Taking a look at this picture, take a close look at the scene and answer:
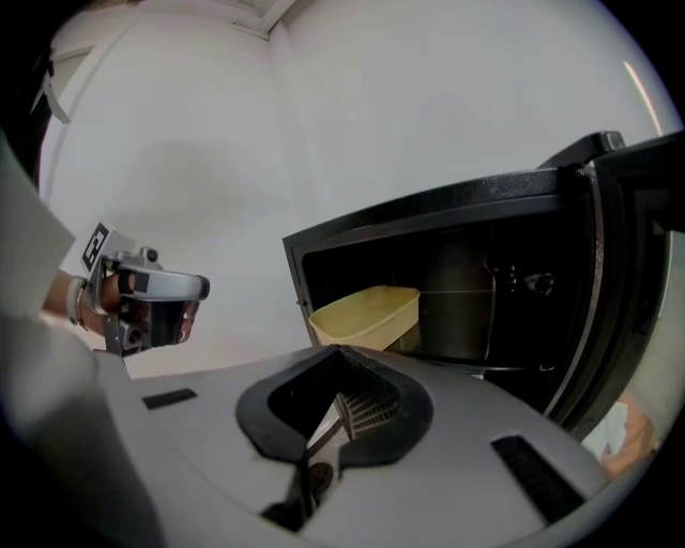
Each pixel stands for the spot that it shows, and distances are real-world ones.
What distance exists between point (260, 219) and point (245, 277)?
21.6 cm

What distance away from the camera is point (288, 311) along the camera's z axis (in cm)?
60.0

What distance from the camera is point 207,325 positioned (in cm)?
38.4

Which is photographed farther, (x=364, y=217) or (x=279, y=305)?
(x=279, y=305)

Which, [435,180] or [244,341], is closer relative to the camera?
[435,180]

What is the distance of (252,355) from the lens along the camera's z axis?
473mm

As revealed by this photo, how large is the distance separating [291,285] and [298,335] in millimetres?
209

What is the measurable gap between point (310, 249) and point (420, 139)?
0.462 m

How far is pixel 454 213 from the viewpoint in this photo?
0.381 ft

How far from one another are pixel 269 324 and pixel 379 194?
0.594m

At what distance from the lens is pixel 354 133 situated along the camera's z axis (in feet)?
1.561

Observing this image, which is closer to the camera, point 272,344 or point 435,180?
point 435,180

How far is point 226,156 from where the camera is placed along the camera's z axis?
0.435 m

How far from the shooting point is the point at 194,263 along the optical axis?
373 millimetres

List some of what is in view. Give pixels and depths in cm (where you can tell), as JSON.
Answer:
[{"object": "open black box-shaped fridge", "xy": [428, 218], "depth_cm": 12.9}, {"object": "pale yellow plastic container", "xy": [367, 316]}]

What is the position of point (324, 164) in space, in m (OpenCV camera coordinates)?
(-0.074, -0.428, 0.589)

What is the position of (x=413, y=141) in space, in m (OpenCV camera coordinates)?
(0.207, -0.374, 0.379)

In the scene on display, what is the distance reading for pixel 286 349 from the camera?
0.573 metres
